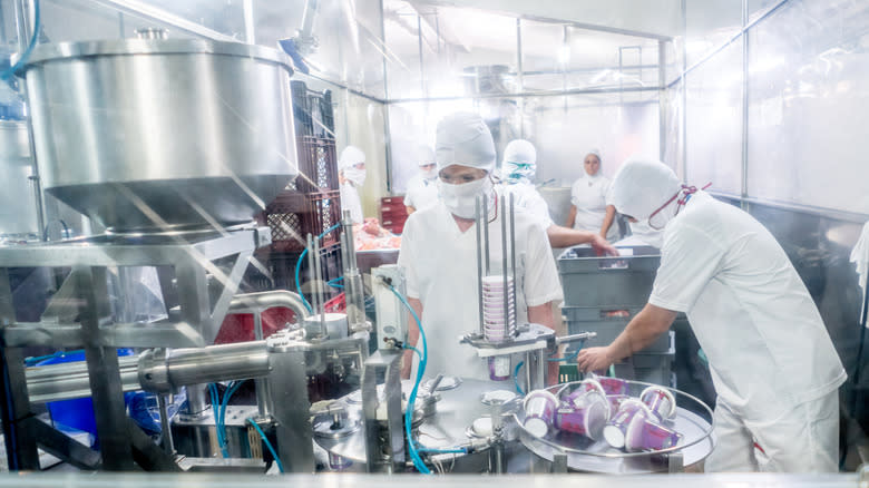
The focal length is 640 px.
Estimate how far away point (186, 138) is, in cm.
100.4
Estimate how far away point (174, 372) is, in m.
1.169
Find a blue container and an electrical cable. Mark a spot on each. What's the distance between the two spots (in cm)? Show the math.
Blue container: at (79, 404), depth ~ 157.4 cm
Electrical cable: at (415, 390), depth ~ 133.4 cm
Difference across the image ~ 83.1 cm
Depth difference = 157.4 - 133.4 = 24.0 cm
Straight-line distance = sqrt(difference across the image**2 + depth difference**2) = sqrt(83.1**2 + 24.0**2) = 86.5 cm
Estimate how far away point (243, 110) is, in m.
1.044
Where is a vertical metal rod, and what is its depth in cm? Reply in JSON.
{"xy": [479, 260], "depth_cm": 150.7}
